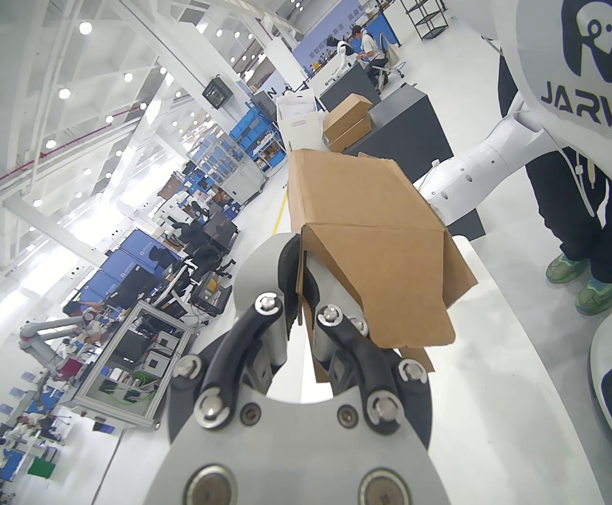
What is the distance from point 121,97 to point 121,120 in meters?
0.802

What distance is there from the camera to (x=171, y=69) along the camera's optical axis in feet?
15.195

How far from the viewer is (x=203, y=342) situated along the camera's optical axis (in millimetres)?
2873

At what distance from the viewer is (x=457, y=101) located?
2355 mm

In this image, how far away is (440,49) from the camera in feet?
11.991

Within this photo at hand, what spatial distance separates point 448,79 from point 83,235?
8.936m

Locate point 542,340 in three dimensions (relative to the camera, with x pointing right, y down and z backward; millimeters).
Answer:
(1013, 355, -861)

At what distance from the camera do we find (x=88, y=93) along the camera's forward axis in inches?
165.71

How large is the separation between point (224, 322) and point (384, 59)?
518.5 centimetres

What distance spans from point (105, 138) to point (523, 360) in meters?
8.087

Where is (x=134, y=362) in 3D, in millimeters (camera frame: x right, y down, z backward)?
(-2158, 1417, -2906)

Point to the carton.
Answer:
[363, 215]

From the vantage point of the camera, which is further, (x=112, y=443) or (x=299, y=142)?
(x=112, y=443)

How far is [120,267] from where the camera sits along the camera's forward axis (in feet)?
20.801

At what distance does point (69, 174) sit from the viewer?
17.509ft

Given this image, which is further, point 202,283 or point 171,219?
point 171,219

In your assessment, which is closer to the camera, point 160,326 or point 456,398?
point 456,398

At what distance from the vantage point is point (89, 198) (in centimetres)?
630.2
